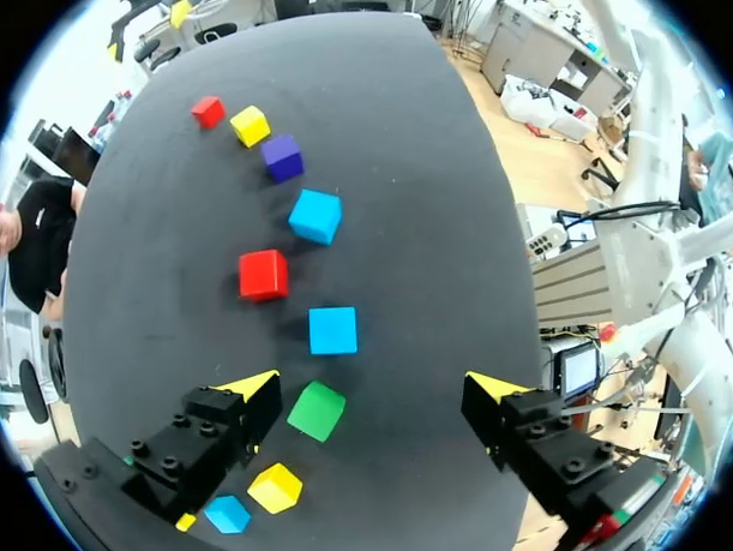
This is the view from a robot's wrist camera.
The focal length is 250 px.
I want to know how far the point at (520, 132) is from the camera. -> about 1228 millimeters
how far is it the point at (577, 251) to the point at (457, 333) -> about 413 millimeters
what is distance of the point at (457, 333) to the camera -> about 192 millimeters
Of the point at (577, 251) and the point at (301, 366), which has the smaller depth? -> the point at (301, 366)
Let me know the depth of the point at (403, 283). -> about 200 millimeters
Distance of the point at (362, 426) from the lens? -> about 173 millimeters
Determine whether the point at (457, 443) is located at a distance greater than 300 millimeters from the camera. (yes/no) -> no
